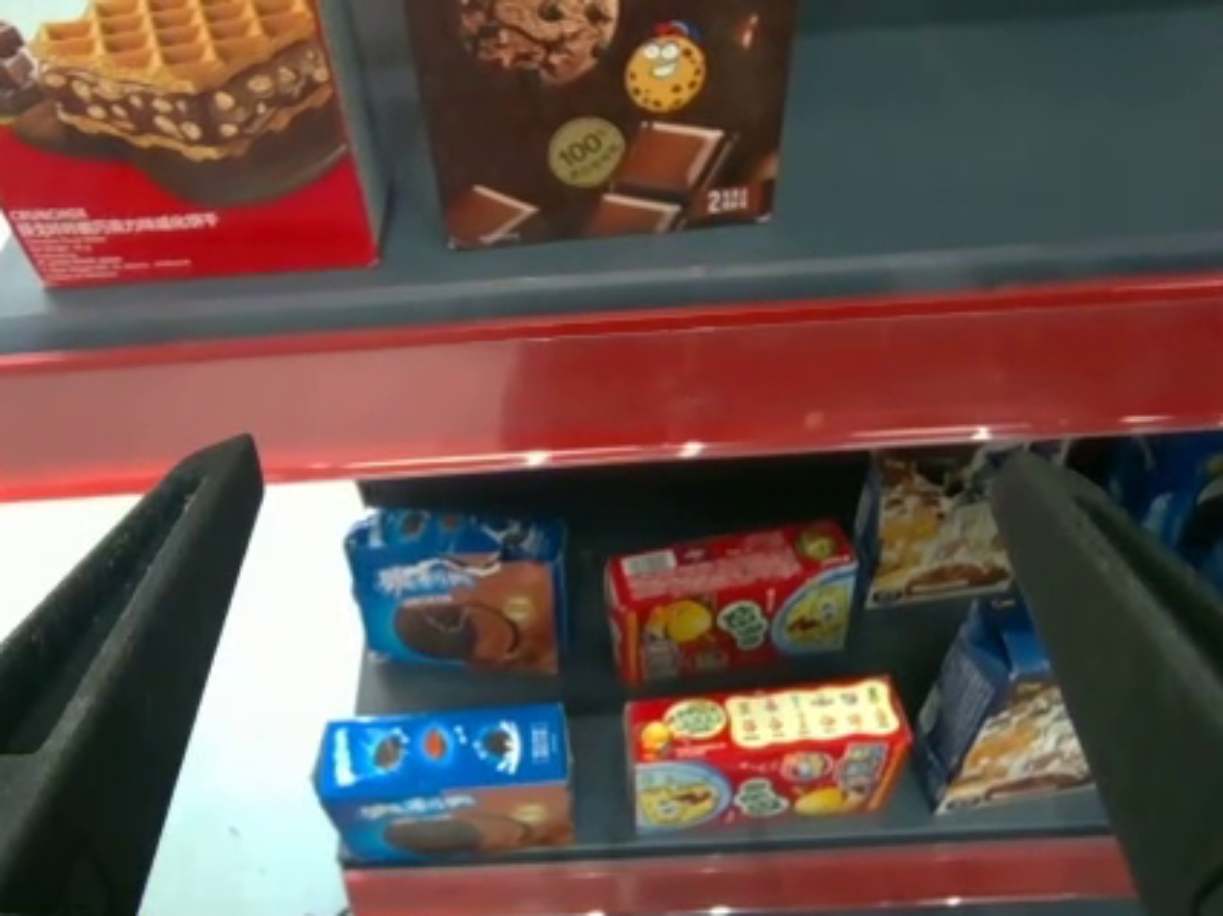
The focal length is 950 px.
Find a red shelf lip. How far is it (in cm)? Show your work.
Position in the image: (784, 377)
Opposite edges: (710, 310), (719, 455)
Size in pixels = √((719 − 710)² + (455 − 310)²) = 145 px
Real size ≈ 3.9 cm
Depth = focal length × real size / size in pixels = 950 × 3.9 / 145 = 25.6 cm
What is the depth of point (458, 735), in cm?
49.4
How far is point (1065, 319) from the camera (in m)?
0.23
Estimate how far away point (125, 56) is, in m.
0.21
